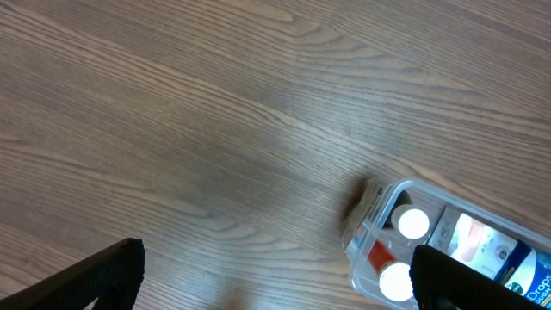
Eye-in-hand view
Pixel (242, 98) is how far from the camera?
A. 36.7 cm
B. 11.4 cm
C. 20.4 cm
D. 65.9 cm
A
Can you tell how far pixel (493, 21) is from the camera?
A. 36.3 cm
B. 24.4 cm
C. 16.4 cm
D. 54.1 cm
A
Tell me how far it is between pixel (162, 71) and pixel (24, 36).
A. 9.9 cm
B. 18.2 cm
B
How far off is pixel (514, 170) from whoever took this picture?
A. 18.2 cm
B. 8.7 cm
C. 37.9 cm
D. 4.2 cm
C
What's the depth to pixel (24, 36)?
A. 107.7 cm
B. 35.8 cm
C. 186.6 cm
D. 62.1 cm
B
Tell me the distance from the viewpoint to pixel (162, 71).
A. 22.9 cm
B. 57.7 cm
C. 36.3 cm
C
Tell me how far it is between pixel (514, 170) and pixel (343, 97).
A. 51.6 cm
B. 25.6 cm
B
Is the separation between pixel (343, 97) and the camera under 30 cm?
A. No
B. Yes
A
